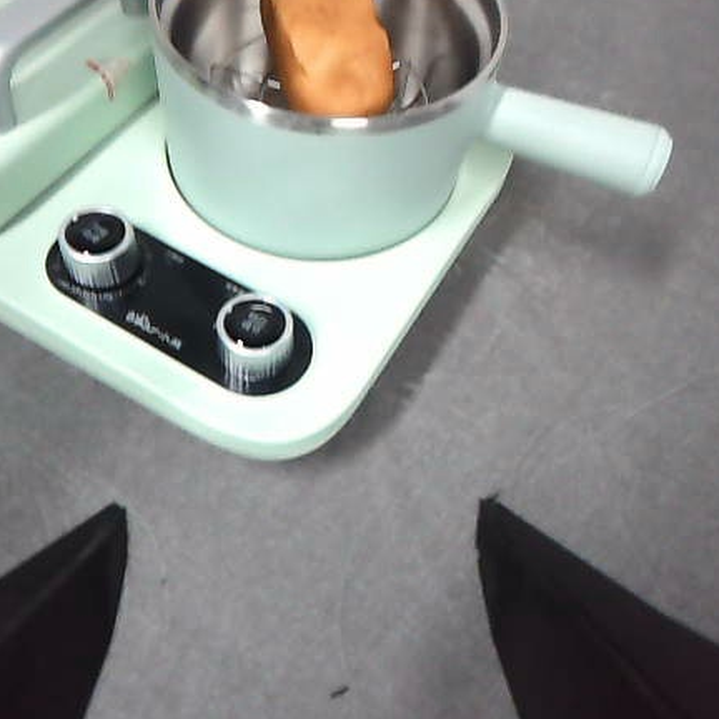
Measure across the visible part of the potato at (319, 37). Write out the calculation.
Real size ≈ 5.3 cm
Edge pixels: (269, 48), (381, 24)
Size in pixels = sqrt((381 - 269)^2 + (48 - 24)^2) = 115 px
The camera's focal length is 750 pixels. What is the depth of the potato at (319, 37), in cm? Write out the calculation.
Distance from the camera = focal length * real size / size in pixels = 750 * 5.3 / 115 = 34.6 cm
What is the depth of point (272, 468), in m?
0.361
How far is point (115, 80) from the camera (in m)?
0.377
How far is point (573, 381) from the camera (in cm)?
39.8
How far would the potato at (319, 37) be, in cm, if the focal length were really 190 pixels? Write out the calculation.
Distance from the camera = focal length * real size / size in pixels = 190 * 5.3 / 115 = 8.8 cm
